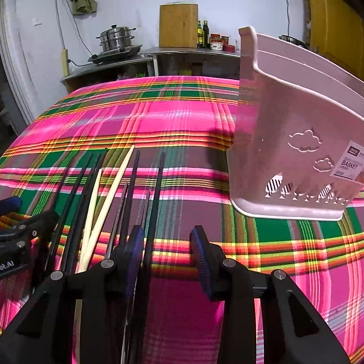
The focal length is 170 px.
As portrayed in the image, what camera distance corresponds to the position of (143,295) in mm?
97

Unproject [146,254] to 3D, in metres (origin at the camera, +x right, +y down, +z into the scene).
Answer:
(-0.026, 0.054, 0.119)

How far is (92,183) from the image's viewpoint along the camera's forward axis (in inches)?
6.50

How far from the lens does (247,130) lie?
12.1 cm

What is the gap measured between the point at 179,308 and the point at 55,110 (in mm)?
506

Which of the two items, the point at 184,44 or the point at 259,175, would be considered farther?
the point at 184,44

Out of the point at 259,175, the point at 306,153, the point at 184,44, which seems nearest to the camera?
the point at 306,153

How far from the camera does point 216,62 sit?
1.145 m

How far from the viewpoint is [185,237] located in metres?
0.128

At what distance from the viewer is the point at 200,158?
0.186 meters

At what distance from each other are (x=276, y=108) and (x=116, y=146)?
0.620 feet

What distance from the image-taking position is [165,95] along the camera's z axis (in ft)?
1.032

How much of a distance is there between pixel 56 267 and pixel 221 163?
0.630 ft

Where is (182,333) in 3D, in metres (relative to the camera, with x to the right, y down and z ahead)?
(0.003, 0.098, 0.079)

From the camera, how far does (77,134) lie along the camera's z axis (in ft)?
0.770

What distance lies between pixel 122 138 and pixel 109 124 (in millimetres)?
55

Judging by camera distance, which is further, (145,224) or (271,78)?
(145,224)
